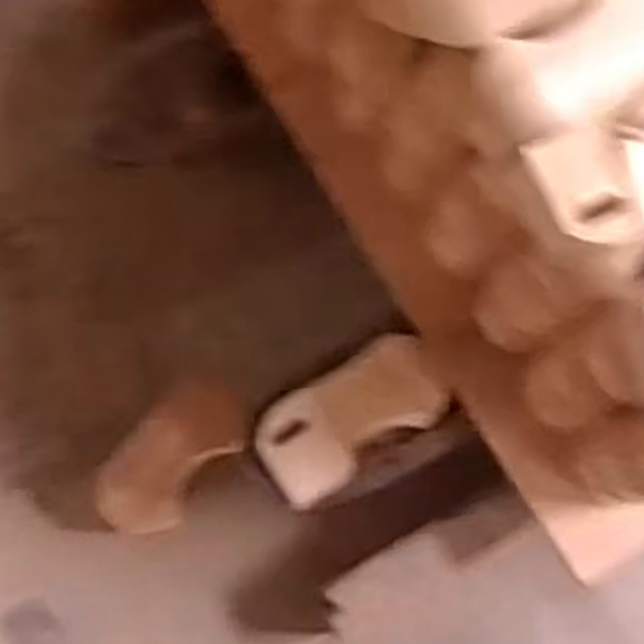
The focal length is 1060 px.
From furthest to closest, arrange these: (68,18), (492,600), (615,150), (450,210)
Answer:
(68,18)
(492,600)
(450,210)
(615,150)

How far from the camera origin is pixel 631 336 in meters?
0.791

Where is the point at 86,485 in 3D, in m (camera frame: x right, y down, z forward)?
(-0.258, 0.179, 1.200)

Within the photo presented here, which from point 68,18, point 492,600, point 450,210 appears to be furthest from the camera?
point 68,18

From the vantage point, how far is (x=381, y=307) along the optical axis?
1.214 m

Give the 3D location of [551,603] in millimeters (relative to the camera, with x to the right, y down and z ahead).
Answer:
(255, 310, 1183)

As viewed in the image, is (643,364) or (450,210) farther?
(450,210)

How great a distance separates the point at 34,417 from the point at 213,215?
0.999ft

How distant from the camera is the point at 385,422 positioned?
1043 mm

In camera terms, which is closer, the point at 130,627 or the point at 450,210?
the point at 450,210

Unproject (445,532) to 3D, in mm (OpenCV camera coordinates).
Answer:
(135, 226, 1158)

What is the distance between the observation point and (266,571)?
3.802ft

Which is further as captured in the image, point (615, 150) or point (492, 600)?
point (492, 600)

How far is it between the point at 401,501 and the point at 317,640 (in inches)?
6.79

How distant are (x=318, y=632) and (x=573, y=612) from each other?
0.285m

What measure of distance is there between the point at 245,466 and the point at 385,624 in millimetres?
224

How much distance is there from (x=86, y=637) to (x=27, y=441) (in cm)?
22.5

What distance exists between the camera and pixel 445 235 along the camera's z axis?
100.3 centimetres

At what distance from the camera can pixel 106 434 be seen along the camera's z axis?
1.200m

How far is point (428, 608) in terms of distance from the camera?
3.785 feet

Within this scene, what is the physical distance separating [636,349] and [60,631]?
72.2 centimetres

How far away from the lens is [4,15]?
1.376 metres

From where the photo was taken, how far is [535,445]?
3.506 ft
